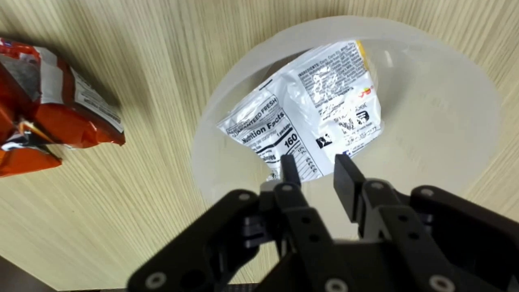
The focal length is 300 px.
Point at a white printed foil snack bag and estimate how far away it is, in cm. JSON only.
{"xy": [307, 116], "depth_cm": 22.1}
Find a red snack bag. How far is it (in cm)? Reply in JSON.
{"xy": [54, 110], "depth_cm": 19.4}
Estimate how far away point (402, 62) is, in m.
0.245
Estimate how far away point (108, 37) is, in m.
0.226
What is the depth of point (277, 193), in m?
0.120
